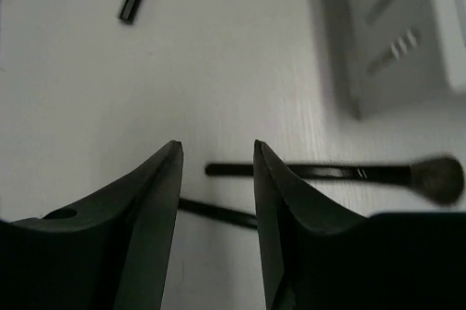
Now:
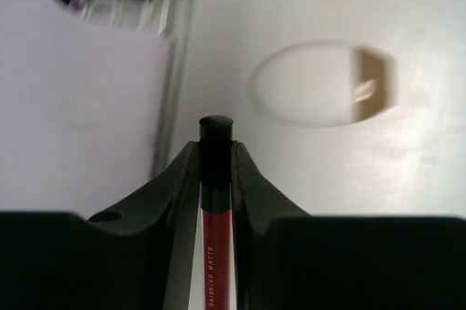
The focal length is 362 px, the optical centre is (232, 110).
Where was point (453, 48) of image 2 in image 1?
out of view
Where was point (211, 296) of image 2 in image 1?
moved
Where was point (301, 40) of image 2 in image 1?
out of view
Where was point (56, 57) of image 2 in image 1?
out of view
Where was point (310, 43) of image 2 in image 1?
out of view
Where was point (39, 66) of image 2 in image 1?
out of view
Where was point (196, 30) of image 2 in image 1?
out of view
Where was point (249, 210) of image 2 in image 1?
on the gripper
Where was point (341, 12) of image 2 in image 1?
out of view
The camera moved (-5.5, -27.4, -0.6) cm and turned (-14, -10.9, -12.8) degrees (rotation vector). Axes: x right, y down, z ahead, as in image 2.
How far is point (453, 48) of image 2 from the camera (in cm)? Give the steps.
In image 1: out of view, so can't triangulate
Estimated depth ~ 25.4 cm
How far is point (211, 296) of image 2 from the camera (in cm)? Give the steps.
In image 1: it moved, so can't triangulate
Estimated depth ~ 16.3 cm
